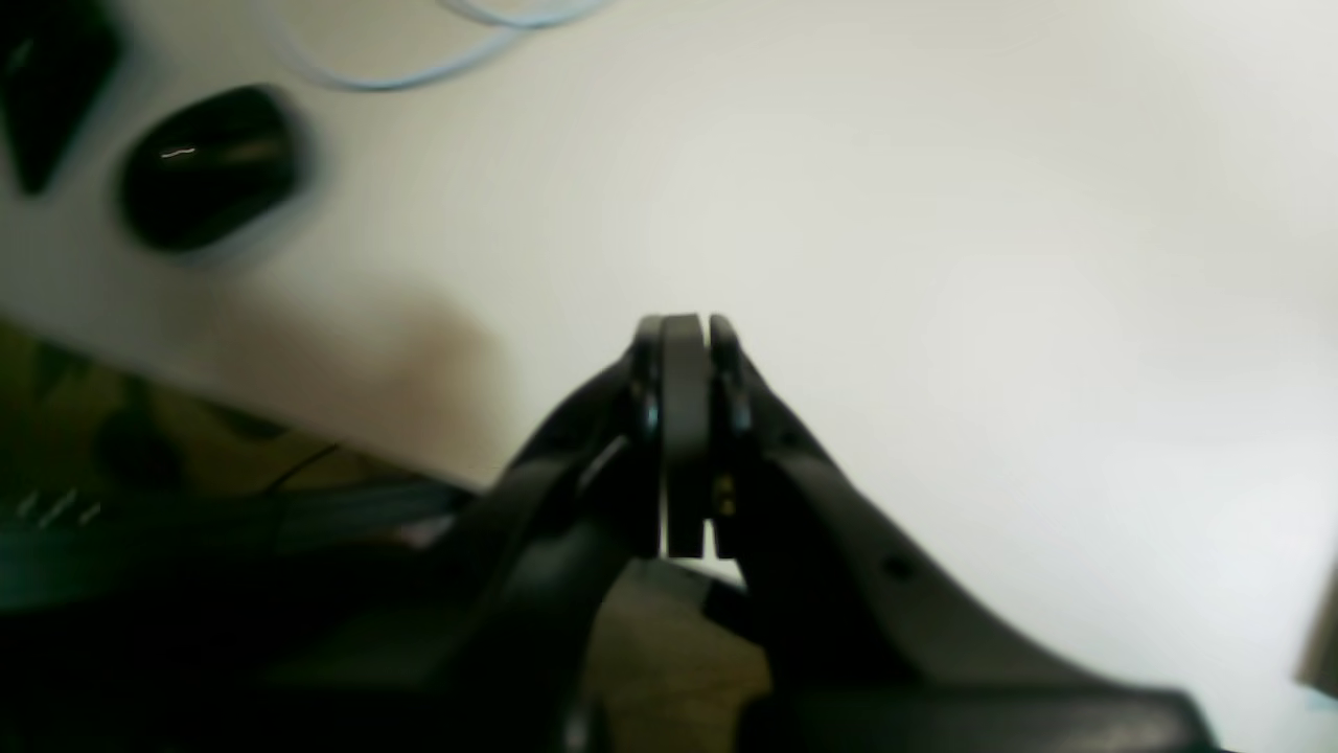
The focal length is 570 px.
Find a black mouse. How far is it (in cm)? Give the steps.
Position in the image: (208, 166)
Edge pixels: (174, 114), (241, 226)
Size in pixels = √((241 - 174)² + (226 - 114)²) = 131 px
True size ≈ 6.5 cm
Distance = focal length × true size / size in pixels = 570 × 6.5 / 131 = 28.3 cm
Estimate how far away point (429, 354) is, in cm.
27.4
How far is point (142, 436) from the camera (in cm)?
117.3
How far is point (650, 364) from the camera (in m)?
0.104
